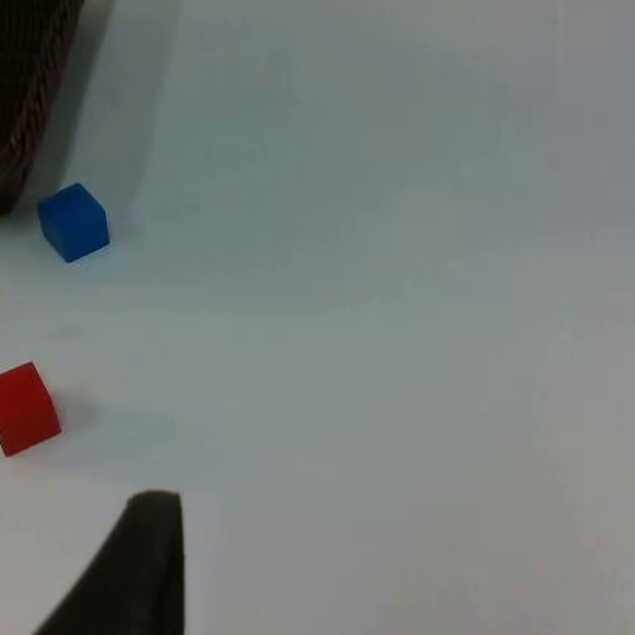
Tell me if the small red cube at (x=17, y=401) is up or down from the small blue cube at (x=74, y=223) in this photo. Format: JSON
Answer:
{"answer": "down"}
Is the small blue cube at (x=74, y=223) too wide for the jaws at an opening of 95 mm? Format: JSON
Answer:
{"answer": false}
